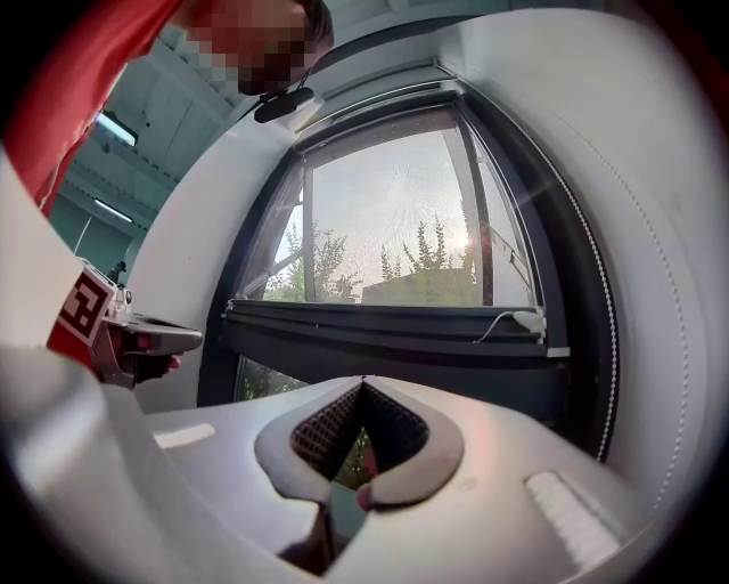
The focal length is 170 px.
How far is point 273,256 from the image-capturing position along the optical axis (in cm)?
59.9

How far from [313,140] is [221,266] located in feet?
2.071

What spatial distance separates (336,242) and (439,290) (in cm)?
42.3

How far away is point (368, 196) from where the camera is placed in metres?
0.605

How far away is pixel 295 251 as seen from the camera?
2.256 feet

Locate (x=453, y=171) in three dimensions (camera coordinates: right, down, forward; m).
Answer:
(0.304, -0.402, 0.469)

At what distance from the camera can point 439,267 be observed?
20.65 inches

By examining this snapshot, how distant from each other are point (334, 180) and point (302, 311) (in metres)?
0.636

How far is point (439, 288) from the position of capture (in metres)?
0.527

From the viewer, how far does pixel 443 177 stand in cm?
48.7

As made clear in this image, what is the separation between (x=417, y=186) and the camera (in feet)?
1.729

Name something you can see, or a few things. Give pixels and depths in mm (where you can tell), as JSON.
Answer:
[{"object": "dark bottom bar", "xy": [387, 324], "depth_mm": 224}, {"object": "cord", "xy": [531, 322]}]

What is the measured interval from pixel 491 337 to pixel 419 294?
1.276 feet

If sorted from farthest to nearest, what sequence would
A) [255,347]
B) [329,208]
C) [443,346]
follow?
[329,208] → [255,347] → [443,346]

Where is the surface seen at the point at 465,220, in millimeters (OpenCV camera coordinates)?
(320, -224, 471)

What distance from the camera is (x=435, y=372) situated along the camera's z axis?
0.190m

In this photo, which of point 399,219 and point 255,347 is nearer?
point 255,347

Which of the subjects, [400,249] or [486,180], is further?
[400,249]
